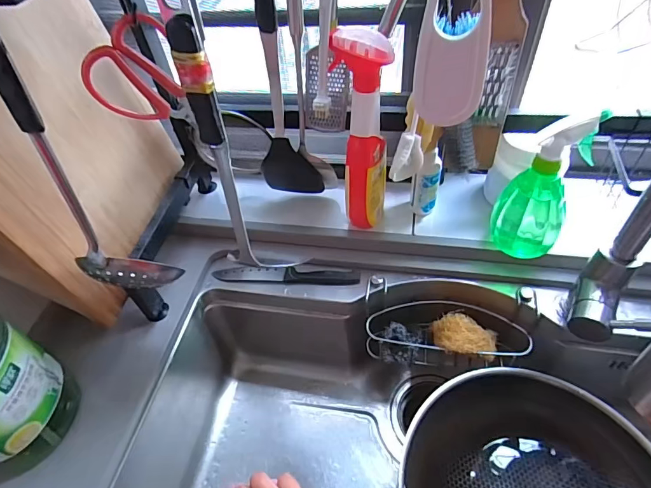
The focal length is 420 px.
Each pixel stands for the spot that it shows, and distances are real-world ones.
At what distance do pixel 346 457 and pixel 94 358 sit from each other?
0.399 m

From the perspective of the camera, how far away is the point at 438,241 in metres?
0.622

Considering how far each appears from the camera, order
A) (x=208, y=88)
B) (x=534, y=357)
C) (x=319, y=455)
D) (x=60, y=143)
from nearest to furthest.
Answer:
(x=208, y=88) < (x=60, y=143) < (x=534, y=357) < (x=319, y=455)

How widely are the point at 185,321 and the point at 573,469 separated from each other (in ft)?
1.832

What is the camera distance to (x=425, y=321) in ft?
2.193

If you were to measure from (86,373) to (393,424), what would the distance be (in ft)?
1.525

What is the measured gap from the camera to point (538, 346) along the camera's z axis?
0.591 meters

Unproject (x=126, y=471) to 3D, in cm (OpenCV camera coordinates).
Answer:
(-23.7, 27.1, 49.7)

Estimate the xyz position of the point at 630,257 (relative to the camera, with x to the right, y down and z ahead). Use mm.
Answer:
(337, 15, 461)

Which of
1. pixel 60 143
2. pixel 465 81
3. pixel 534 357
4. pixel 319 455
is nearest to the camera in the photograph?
pixel 465 81

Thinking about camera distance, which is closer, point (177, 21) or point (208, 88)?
point (177, 21)

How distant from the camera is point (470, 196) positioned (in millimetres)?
672

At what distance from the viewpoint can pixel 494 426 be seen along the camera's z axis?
1.799 feet

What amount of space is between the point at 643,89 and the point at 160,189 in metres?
0.657

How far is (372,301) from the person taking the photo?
627 millimetres

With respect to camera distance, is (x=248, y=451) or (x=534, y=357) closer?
(x=534, y=357)

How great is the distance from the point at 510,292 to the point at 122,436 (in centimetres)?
54.2

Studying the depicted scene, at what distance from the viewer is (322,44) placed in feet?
1.552

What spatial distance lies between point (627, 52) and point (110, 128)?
0.653m

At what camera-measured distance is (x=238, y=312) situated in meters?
0.730

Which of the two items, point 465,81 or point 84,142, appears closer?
point 465,81

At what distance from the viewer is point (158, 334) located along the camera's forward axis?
579mm

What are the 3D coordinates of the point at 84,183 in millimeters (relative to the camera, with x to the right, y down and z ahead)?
(-294, -73, 510)
